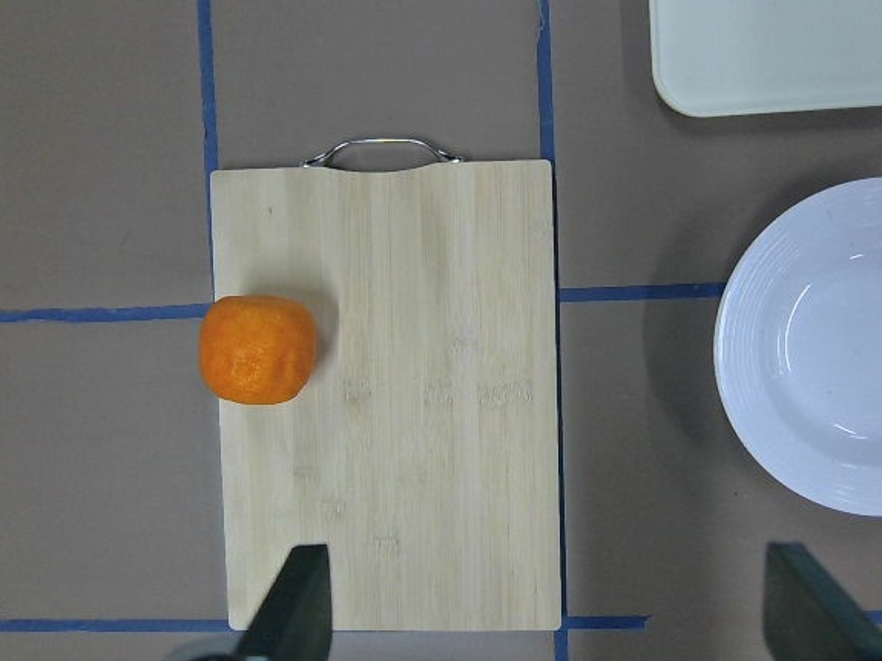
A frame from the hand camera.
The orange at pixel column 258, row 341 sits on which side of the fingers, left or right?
left

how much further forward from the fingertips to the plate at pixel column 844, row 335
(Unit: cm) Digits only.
33.7

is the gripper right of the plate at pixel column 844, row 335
Nope.

